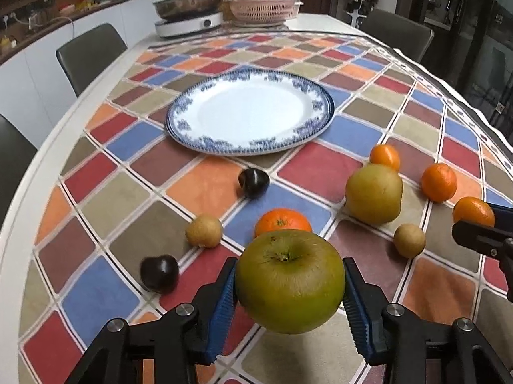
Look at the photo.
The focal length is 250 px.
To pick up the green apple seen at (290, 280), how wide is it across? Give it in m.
I'd put it at 0.045 meters.
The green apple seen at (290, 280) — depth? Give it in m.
Its depth is about 0.088 meters.
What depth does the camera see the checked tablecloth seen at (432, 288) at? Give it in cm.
About 16.5 centimeters.
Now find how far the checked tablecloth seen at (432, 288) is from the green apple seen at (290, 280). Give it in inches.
~5.7 inches
